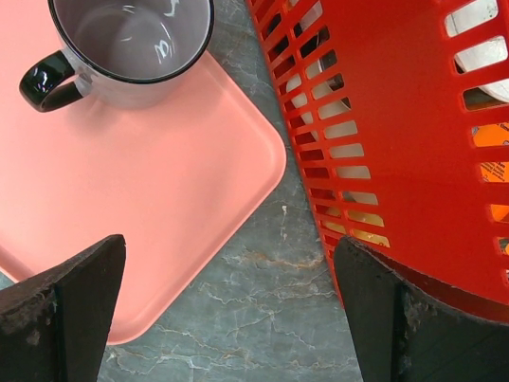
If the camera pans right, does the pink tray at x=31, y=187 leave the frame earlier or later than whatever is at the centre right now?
earlier
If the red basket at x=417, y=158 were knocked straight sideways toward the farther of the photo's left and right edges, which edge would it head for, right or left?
left
